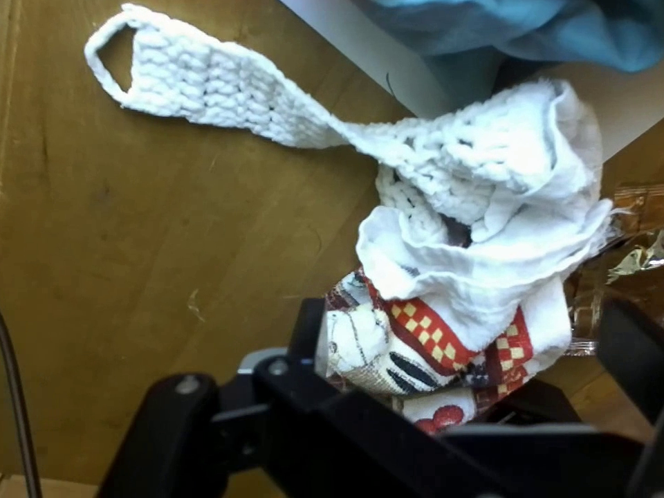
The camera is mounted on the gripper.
> What is the depth value of point (48, 452)? Tell me briefly.
Point (48, 452) sits about 49.0 cm away.
> Let me know the depth of point (457, 411). Tell me briefly.
It's 32.6 cm away.
> Is it more than 20 cm from the camera to point (237, 142)?
yep
